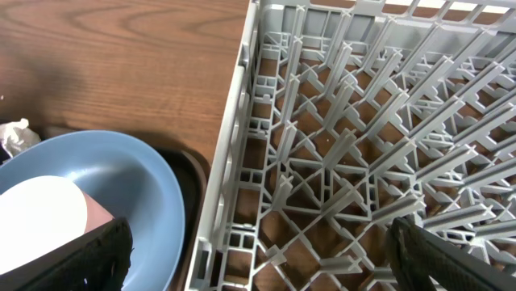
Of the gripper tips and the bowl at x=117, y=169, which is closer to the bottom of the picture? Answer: The gripper tips.
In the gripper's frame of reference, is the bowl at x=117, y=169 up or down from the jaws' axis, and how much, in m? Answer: Down 0.075 m.
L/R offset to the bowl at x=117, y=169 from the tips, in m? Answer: Left 0.156 m.
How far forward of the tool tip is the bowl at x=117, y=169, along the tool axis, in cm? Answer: Approx. 18.1 cm.
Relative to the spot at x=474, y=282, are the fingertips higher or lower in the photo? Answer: Higher.
